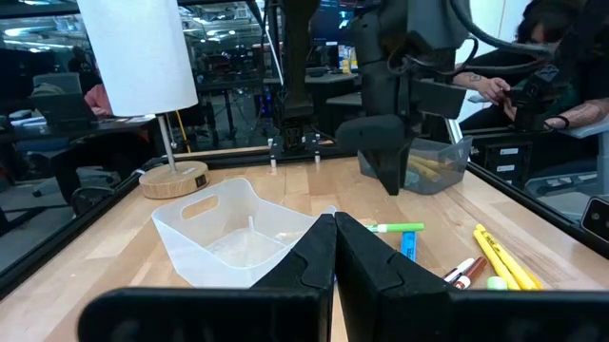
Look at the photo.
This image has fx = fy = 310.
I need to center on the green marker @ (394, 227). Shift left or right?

right

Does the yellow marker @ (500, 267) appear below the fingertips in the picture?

yes

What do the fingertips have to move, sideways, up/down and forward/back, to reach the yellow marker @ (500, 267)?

right by 20.4 centimeters; down by 15.8 centimeters; forward by 18.8 centimeters

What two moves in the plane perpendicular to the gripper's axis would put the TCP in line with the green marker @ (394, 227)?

right by 10.6 centimeters; down by 15.3 centimeters

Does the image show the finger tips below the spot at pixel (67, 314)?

no

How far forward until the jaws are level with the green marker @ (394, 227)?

26.9 centimeters

